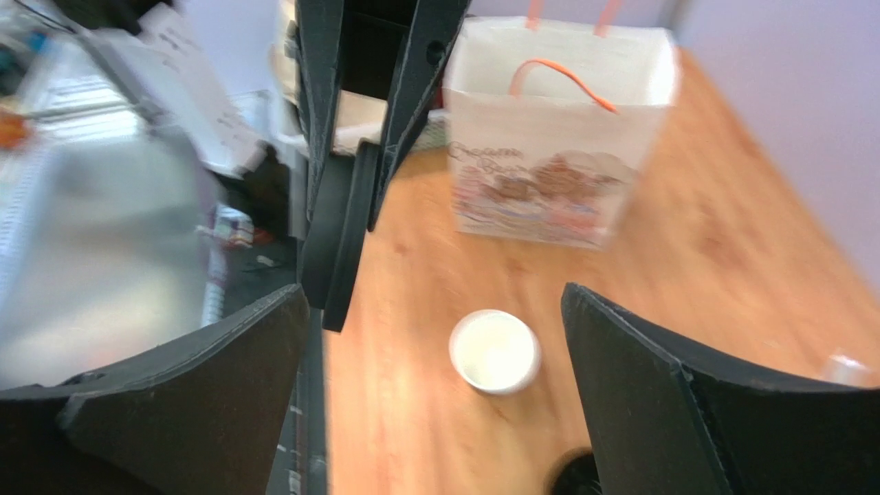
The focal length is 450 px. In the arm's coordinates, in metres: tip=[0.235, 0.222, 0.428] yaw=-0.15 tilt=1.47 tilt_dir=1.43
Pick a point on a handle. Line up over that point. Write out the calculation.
Handle: pixel (533, 62)
Where the gripper would land: (455, 466)
Error right in the picture ≈ 0.101 m
Error up in the picture ≈ 0.378 m
Picture right, in the arm's axes = (cos(yaw), sin(yaw)) = (cos(-0.15), sin(-0.15)) = (0.989, -0.149)
Picture up, in the arm's axes = (-sin(yaw), cos(yaw)) = (0.149, 0.989)
Move = error right * picture right + error up * picture up = 0.101 * (0.989, -0.149) + 0.378 * (0.149, 0.989) = (0.156, 0.359) m
New position = tip + move = (0.235, 0.222) + (0.156, 0.359) = (0.391, 0.581) m
Length of the move = sqrt(0.156^2 + 0.359^2) = 0.391 m
Lined up before moving (within 0.02 m)? 0.391 >= 0.02, so no
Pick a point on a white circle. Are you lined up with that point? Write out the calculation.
White circle: pixel (493, 342)
Where the gripper would land: (455, 466)
Error right in the picture ≈ 0.049 m
Error up in the picture ≈ 0.131 m
Picture right, in the arm's axes = (cos(yaw), sin(yaw)) = (cos(-0.15), sin(-0.15)) = (0.989, -0.149)
Picture up, in the arm's axes = (-sin(yaw), cos(yaw)) = (0.149, 0.989)
Move = error right * picture right + error up * picture up = 0.049 * (0.989, -0.149) + 0.131 * (0.149, 0.989) = (0.068, 0.122) m
New position = tip + move = (0.235, 0.222) + (0.068, 0.122) = (0.303, 0.344) m
Length of the move = sqrt(0.068^2 + 0.122^2) = 0.140 m
Lined up (within 0.02 m)? 0.140 >= 0.02, so no
